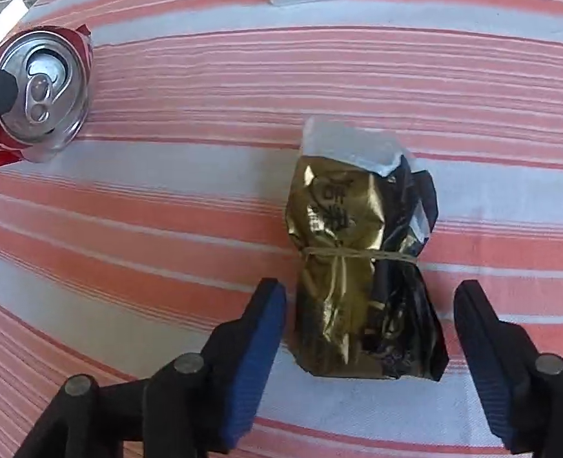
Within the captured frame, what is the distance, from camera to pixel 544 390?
6.4 centimetres

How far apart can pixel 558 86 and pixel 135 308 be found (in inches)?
8.49

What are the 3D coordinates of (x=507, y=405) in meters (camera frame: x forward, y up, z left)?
(0.066, -0.038, -0.044)

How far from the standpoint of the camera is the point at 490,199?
135 millimetres

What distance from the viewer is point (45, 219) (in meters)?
0.195

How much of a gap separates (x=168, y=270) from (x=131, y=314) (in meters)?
0.025

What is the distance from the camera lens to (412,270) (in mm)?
111

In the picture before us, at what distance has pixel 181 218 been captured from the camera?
0.554 feet

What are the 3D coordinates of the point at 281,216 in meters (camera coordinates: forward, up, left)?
(0.156, 0.005, 0.000)

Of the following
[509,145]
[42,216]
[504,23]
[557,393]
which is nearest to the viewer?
[557,393]

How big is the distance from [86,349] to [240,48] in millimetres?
173

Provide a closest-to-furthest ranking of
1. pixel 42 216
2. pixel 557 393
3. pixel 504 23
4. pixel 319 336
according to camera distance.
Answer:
pixel 557 393, pixel 319 336, pixel 504 23, pixel 42 216

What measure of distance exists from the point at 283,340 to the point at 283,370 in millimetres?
11

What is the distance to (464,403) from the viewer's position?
111mm

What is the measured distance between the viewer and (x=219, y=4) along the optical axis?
232 mm

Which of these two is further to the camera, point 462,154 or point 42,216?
point 42,216

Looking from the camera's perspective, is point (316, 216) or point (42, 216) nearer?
point (316, 216)

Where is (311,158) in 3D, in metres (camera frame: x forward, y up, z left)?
(0.124, 0.022, -0.009)

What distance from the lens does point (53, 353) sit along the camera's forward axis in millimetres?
160

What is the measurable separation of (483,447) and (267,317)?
8.2 cm

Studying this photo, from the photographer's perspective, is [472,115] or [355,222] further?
[472,115]

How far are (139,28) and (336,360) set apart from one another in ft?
0.837

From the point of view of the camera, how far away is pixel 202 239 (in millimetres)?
161
